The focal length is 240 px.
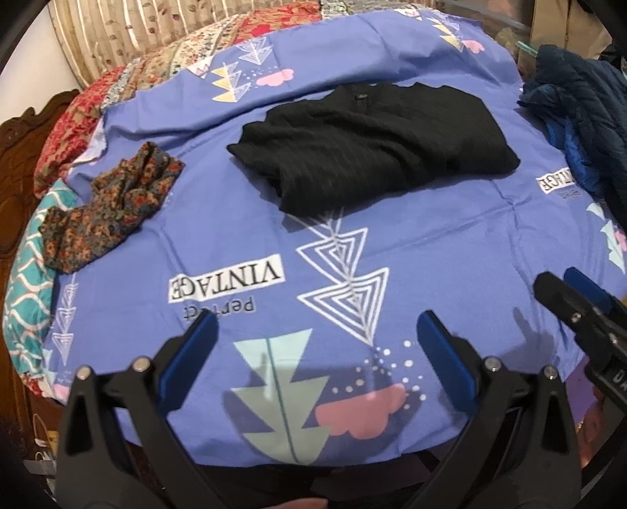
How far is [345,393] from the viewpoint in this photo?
0.645ft

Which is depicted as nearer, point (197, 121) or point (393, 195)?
point (393, 195)

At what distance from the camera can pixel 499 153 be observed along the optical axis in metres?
0.249

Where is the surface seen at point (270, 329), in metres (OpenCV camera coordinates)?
(-0.048, 0.085, 0.240)

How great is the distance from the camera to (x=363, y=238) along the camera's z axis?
0.913 feet

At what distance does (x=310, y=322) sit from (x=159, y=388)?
0.617 feet

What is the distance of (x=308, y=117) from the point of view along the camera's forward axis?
1.023 feet

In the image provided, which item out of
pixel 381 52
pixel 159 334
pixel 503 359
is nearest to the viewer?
pixel 503 359

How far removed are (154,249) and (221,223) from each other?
123 millimetres

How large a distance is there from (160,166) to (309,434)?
19.26 inches

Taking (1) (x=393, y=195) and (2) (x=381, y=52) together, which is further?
(2) (x=381, y=52)

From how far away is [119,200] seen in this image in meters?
0.319

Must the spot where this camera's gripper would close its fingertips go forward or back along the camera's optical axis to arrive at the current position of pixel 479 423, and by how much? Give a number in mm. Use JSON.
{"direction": "back", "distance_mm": 89}

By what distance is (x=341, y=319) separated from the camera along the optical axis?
0.770ft

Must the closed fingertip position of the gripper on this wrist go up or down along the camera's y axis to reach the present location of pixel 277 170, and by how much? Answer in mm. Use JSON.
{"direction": "up", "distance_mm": 123}

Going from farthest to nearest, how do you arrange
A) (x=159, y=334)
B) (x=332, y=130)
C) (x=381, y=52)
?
(x=381, y=52) → (x=332, y=130) → (x=159, y=334)

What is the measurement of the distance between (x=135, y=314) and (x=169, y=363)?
29.0 cm

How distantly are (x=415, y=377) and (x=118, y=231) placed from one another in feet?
1.601

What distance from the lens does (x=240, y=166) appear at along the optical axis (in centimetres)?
37.2

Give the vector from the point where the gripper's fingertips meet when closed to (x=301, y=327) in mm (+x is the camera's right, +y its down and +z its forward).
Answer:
(-15, 45, 107)

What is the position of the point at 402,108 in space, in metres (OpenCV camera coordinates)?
(0.136, -0.224, 0.320)

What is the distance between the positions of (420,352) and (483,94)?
62.5cm

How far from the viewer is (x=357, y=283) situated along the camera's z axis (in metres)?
0.250

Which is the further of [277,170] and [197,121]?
[197,121]

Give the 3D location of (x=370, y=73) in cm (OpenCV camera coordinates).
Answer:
(12.4, -40.2, 43.6)

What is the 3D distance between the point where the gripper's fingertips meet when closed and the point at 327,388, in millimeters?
122

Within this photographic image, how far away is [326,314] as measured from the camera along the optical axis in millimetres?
240
